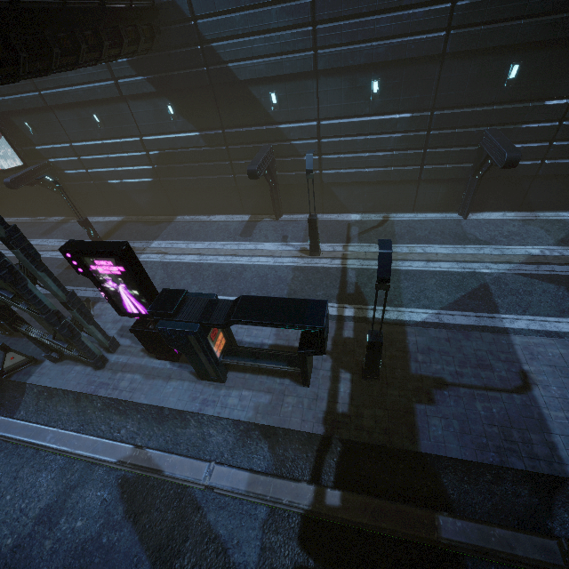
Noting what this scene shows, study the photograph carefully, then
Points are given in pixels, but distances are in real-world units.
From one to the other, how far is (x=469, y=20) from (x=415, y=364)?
1489 centimetres

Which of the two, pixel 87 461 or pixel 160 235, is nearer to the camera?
pixel 87 461

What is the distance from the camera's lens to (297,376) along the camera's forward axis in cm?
1135

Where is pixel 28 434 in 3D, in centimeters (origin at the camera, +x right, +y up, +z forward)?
(-1031, -602, 1144)

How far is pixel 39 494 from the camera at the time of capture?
10.4m

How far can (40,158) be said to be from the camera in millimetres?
22266

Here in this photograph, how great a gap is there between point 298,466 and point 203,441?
146 inches

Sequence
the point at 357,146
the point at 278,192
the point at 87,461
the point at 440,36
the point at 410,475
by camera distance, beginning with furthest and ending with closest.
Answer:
the point at 278,192
the point at 357,146
the point at 440,36
the point at 87,461
the point at 410,475

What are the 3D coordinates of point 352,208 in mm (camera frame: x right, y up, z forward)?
(4703, 5256, 19672)

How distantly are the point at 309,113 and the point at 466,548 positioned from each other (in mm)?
19352

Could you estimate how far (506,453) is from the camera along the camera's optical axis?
859 centimetres

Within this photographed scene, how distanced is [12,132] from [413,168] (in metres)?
28.5

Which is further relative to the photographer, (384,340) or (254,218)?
(254,218)

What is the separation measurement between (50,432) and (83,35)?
50.8 ft

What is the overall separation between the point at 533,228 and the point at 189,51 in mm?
21374

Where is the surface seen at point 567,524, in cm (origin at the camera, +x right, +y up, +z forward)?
(795, -673, 799)

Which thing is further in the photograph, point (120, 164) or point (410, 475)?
point (120, 164)

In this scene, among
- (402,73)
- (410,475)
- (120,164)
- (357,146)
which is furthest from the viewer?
(120,164)

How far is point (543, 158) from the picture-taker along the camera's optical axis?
15.4 meters

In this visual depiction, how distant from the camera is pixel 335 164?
57.9ft

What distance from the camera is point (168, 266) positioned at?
18.1 m

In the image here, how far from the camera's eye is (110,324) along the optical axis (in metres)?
14.9

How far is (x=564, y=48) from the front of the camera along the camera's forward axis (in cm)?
1248
